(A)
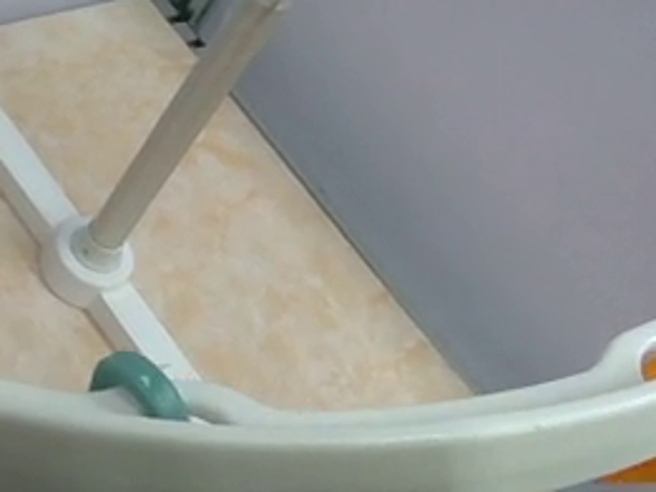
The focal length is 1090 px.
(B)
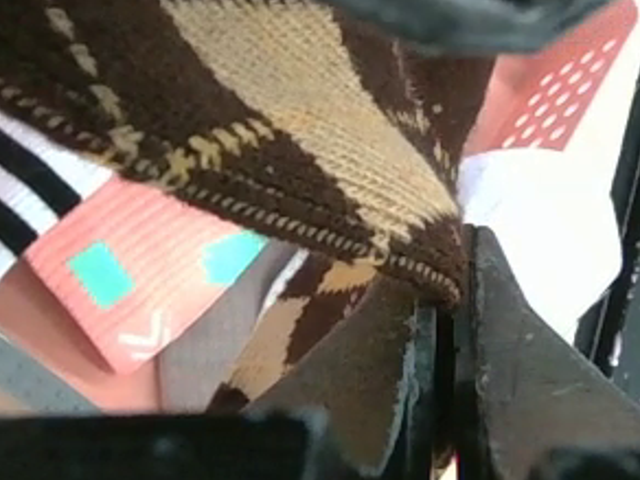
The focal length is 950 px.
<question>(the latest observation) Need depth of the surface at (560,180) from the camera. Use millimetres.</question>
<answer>Approx. 353 millimetres</answer>
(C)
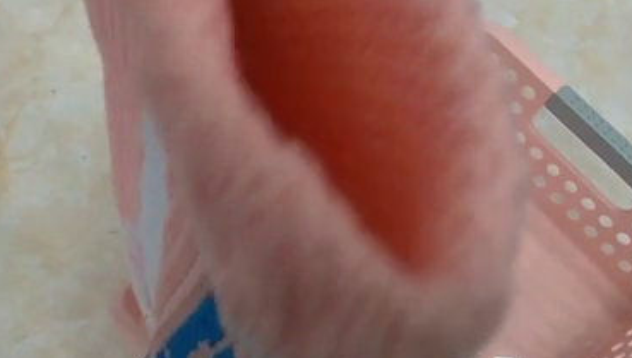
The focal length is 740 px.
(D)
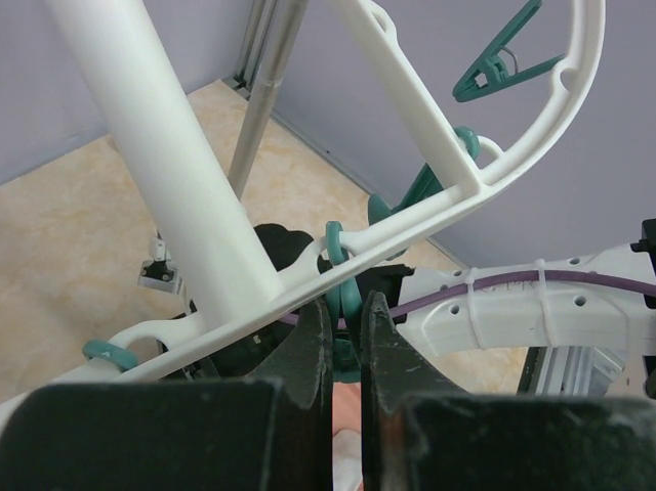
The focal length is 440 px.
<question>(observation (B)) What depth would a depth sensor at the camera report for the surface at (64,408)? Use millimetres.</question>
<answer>Approx. 279 millimetres</answer>
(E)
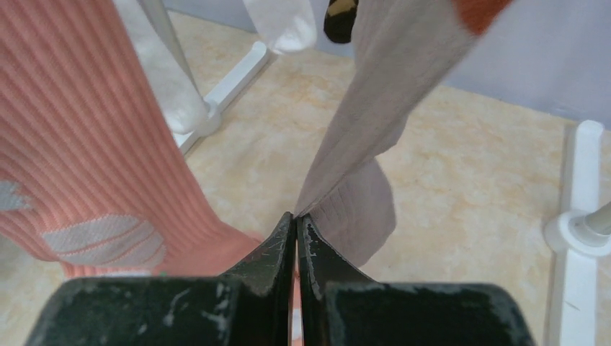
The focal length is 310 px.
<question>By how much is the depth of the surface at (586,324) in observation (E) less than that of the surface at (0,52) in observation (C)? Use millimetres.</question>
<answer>196 millimetres</answer>
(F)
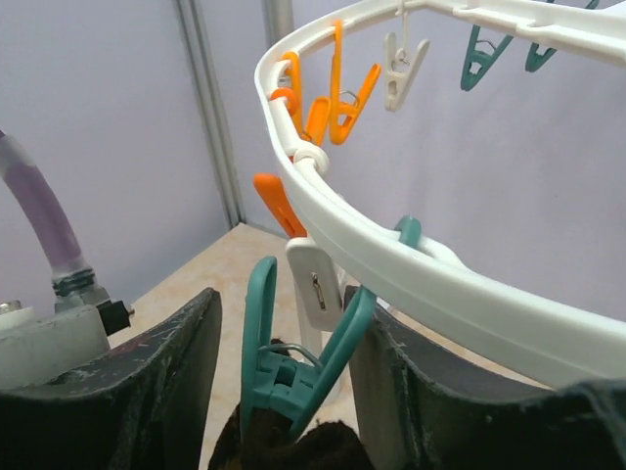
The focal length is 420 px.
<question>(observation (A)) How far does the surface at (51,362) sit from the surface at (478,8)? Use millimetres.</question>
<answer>Approx. 436 millimetres</answer>
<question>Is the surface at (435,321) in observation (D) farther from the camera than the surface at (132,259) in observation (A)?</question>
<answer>No</answer>
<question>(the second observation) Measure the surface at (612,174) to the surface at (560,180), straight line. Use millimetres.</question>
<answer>Approx. 148 millimetres</answer>
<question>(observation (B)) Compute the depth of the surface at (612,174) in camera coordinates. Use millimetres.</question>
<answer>Approx. 486 millimetres</answer>
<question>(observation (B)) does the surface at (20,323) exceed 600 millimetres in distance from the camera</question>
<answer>No</answer>
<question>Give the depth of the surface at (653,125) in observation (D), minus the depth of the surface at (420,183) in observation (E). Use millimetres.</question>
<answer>133 millimetres</answer>
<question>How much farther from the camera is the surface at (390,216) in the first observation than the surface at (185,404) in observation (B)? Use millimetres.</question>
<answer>611 millimetres</answer>
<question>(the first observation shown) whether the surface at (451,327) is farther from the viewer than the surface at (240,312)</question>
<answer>Yes</answer>
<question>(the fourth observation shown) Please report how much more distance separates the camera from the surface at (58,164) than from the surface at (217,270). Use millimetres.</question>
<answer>Approx. 442 millimetres</answer>
